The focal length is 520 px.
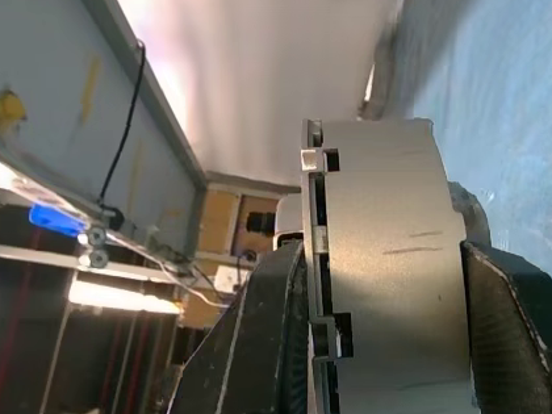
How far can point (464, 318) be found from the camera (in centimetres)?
8.4

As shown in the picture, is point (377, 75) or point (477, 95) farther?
point (377, 75)

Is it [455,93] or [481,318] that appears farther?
[455,93]

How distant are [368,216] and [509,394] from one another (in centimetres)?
3.7

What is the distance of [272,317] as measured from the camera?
0.235 ft

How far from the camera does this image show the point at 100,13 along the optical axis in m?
0.769

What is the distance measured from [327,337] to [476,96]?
0.909 feet

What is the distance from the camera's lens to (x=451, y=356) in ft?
0.277

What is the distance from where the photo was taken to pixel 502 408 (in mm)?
71

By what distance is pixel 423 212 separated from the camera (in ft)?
0.299

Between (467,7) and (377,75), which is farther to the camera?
(377,75)

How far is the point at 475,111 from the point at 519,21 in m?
0.067

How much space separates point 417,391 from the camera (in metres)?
0.087

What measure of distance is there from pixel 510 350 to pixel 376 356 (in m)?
0.024

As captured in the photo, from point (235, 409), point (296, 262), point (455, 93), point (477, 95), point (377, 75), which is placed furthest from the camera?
point (377, 75)

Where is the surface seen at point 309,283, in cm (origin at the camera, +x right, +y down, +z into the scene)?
(0.6, 1.3, 8.9)

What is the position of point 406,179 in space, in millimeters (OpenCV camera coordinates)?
(25, -5, 96)

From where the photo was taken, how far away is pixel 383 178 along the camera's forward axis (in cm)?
9.7

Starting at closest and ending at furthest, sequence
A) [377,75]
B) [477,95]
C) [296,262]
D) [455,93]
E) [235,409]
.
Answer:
[235,409] < [296,262] < [477,95] < [455,93] < [377,75]

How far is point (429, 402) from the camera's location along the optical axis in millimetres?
87

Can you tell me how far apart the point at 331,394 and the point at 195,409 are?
0.116ft

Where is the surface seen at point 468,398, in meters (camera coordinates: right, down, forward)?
(0.033, 0.033, 0.087)

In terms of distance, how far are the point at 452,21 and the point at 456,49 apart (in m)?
0.043
